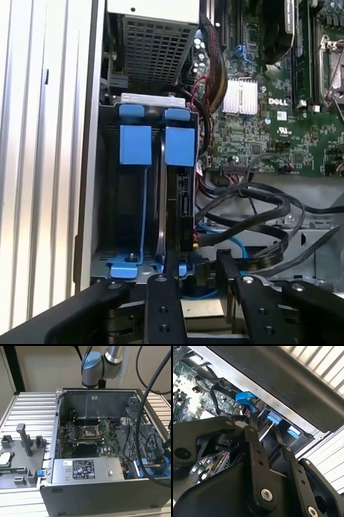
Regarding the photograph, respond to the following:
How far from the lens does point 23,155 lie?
0.32 meters

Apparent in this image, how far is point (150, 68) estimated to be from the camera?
0.26 metres

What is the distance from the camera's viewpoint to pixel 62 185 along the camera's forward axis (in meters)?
0.33

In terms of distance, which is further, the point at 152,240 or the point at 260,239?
the point at 260,239

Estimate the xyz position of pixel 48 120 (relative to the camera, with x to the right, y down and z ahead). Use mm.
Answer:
(-143, -60, 332)

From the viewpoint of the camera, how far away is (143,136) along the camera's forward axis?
7.44 inches

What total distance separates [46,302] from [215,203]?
0.23 meters

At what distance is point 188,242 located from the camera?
0.613ft

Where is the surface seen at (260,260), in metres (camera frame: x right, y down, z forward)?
(0.050, 0.050, 0.159)

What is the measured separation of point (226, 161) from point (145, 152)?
0.562 feet

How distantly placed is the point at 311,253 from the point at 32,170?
30.0 centimetres

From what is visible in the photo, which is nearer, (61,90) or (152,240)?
(152,240)

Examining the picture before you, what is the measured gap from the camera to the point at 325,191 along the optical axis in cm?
36.9

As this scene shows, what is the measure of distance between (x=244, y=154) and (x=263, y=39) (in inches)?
5.65

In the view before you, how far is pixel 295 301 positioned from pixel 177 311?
4.2cm

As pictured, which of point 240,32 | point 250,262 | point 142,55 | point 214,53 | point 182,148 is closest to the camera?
point 250,262

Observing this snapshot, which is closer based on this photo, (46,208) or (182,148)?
(182,148)

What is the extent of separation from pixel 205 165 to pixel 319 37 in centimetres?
23.5

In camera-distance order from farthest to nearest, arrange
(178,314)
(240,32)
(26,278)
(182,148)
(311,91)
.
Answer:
(240,32)
(311,91)
(26,278)
(182,148)
(178,314)

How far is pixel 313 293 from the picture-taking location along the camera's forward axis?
9.7 cm

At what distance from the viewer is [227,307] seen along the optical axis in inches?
4.66

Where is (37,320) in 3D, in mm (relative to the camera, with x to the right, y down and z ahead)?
(-40, 44, 83)

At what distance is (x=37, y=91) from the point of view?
0.33 metres
